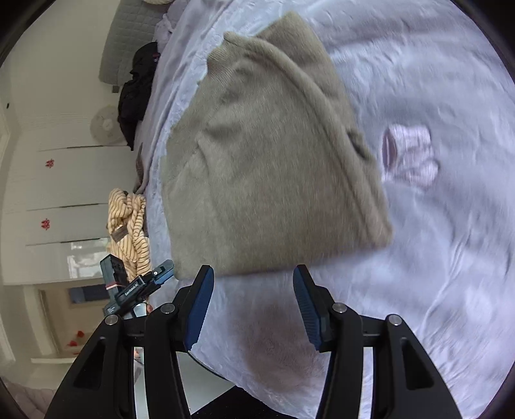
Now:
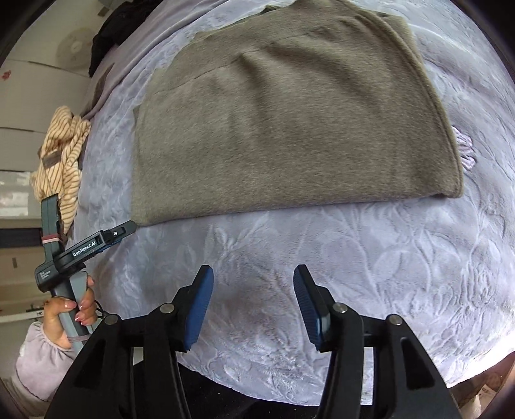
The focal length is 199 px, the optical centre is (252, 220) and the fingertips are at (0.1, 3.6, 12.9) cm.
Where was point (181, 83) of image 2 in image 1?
[178, 173]
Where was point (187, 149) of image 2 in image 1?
[191, 226]
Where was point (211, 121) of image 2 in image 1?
[197, 204]
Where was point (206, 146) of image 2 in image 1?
[199, 224]
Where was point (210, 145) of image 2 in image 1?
[200, 224]
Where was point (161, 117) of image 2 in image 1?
[174, 201]
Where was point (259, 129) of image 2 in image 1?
[216, 212]
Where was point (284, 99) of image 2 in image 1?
[221, 185]
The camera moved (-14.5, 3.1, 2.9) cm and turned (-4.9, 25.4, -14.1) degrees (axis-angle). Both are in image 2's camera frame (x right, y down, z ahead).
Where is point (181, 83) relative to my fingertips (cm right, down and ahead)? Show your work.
Match in image 1: (178, 173)
Lens distortion: too large to triangulate
Depth ≈ 21.9 cm
Right of the camera ≈ -10.1 cm
Down from the camera ≈ -19.4 cm
From the fingertips = (right, down, depth) - fingertips = (-10.1, -19.4, 21.9) - (0.1, 3.6, 12.9) = (-10.2, -23.0, 9.0) cm
Would the fingertips close on that exact spot? no
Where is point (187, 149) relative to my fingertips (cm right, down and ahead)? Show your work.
Match in image 1: (191, 226)
Lens distortion: small
With the camera's turn undone = (191, 226) rotated by (4.9, -25.4, 14.1) degrees = (73, 175)
Disparity in x = 73 - 187 = -114 px
Pixels from centre = 73 - 252 = -179 px
Depth = (focal length * move right - pixels from centre * move ahead) / disparity = (199 * (-14.5) - (-179) * 2.9) / (-114) = (-2885.5 - (-519.1)) / (-114) = -2366.4 / (-114) = 20.8 cm
Right of the camera ≈ -7.5 cm
Down from the camera ≈ -8.1 cm
From the fingertips = (right, down, depth) - fingertips = (-7.5, -8.1, 20.8) - (0.1, 3.6, 12.9) = (-7.6, -11.7, 7.9) cm
Would the fingertips close on that exact spot? no
